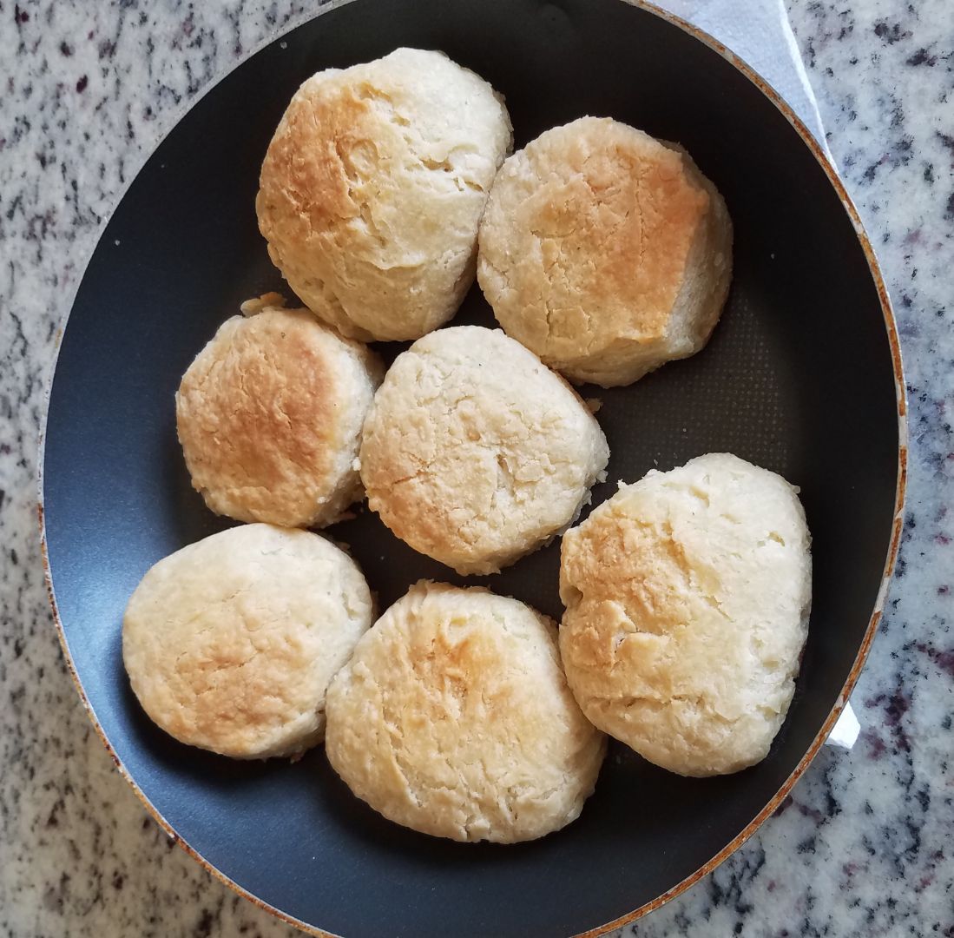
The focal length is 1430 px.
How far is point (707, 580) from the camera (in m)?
0.385
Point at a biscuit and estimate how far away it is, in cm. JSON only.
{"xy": [689, 613], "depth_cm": 38.4}
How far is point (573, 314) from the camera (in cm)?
41.4
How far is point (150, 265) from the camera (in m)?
0.465
